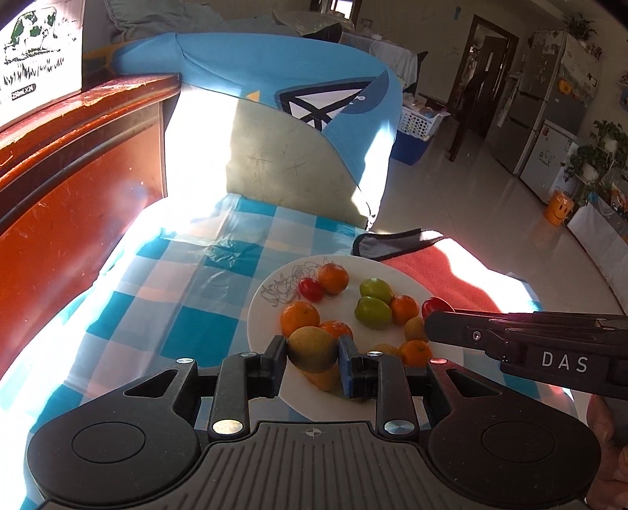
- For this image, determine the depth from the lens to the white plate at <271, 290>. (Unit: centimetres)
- Approximately 27.3 centimetres
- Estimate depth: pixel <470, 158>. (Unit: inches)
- Approximately 90.1 inches
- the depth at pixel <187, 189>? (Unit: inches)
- Approximately 15.6 inches
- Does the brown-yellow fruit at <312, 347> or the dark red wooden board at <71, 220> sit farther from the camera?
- The dark red wooden board
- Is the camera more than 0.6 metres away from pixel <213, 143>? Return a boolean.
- False
